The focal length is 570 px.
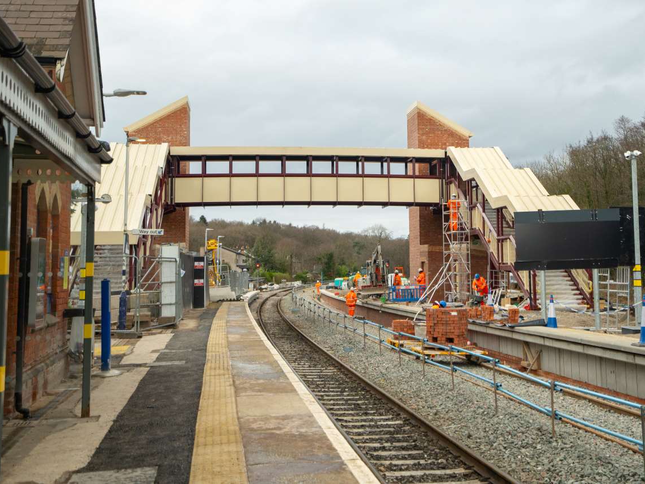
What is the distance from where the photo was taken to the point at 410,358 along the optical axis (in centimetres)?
1557

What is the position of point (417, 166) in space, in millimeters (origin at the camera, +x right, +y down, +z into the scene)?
(5902, -4700, 35577)

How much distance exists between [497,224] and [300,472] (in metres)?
23.5

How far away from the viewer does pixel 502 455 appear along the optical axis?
719 cm

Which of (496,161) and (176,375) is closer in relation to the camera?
(176,375)

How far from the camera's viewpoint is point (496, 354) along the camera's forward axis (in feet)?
58.7

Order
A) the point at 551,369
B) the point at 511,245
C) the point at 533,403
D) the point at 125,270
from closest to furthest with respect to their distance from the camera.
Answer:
the point at 533,403
the point at 551,369
the point at 125,270
the point at 511,245

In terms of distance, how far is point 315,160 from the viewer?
33093 millimetres

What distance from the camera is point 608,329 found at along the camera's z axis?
16.4 metres

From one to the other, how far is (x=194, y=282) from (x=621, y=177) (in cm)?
2577

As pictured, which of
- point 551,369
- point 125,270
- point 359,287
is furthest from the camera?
point 359,287

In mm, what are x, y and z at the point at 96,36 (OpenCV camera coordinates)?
(-4185, -3807, 10576)

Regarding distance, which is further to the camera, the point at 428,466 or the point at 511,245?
the point at 511,245

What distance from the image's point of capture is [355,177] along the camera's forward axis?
108 ft

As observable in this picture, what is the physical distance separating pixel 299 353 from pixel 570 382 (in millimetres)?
7664

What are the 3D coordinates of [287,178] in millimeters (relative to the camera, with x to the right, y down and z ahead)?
(-1968, -3617, 32495)

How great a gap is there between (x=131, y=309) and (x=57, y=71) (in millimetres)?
14560

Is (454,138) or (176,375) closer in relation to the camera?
(176,375)

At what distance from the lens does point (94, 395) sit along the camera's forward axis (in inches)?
368

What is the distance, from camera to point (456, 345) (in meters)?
16.9

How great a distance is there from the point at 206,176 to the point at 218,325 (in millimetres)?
13364

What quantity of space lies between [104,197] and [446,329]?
1012 centimetres

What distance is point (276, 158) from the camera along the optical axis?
32993 mm
